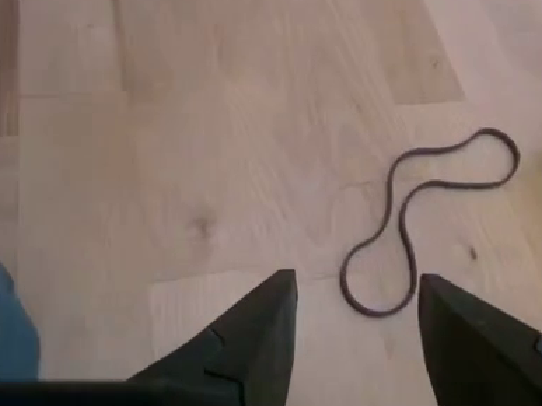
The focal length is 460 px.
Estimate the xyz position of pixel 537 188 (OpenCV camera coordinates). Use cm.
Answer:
(14.9, -0.8, 23.9)

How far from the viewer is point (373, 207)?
0.22 metres

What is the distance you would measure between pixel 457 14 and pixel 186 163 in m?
0.21

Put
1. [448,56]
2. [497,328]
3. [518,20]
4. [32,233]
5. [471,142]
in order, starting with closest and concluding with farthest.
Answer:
[497,328] < [32,233] < [471,142] < [448,56] < [518,20]

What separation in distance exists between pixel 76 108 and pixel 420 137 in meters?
0.17

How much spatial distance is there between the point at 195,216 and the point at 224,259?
0.02 m

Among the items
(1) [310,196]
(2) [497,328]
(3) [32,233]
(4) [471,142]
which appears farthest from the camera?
(4) [471,142]

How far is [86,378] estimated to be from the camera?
172mm

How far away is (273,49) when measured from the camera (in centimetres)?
25.6

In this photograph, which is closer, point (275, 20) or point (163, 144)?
point (163, 144)

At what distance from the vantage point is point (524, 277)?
0.21 metres

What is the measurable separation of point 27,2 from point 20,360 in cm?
18.6

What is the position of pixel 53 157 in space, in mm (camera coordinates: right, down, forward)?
(-94, -20, 210)

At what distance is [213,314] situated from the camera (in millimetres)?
188

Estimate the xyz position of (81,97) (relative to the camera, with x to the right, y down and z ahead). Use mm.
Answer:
(-88, -50, 226)

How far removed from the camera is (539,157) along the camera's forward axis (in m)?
0.25

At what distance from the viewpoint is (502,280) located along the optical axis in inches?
8.29

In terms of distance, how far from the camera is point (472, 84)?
267mm

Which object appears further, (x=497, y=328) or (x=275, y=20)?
(x=275, y=20)

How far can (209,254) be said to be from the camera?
0.20 m

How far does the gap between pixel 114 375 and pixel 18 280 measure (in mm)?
53

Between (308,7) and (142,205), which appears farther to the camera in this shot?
(308,7)

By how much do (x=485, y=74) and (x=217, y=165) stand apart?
7.05 inches
